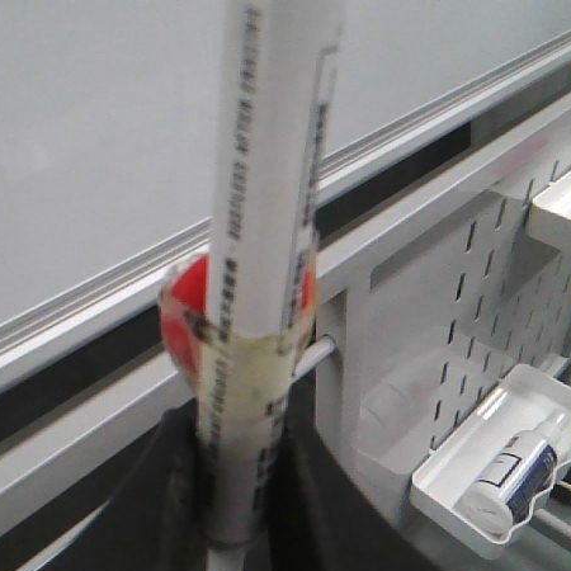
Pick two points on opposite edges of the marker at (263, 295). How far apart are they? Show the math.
True size ≈ 1.5 cm
Opposite edges: (207, 289), (300, 300)
Size in the image = √((300 − 207)² + (300 − 289)²) = 94 px
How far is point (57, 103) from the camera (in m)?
0.169
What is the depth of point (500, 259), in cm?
47.9
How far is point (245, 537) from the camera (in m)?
0.111
